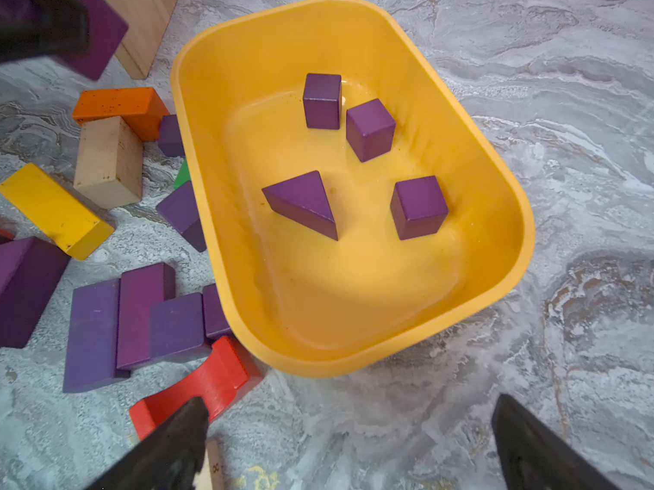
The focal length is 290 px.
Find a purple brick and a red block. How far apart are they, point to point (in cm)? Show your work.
Purple brick: pixel (148, 283), depth: about 19.2 cm
Red block: pixel (228, 375), depth: about 15.7 cm
Difference in the image plane: about 7.9 cm
Depth difference = 19.2 - 15.7 = 3.5 cm
Total distance = sqrt(difference in the image plane^2 + depth difference^2) = sqrt(7.9^2 + 3.5^2) = 8.6 cm
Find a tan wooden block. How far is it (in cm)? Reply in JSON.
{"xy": [110, 149], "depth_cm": 21.7}
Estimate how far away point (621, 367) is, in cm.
18.3
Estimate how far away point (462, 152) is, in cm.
18.5
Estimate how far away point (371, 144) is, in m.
0.227
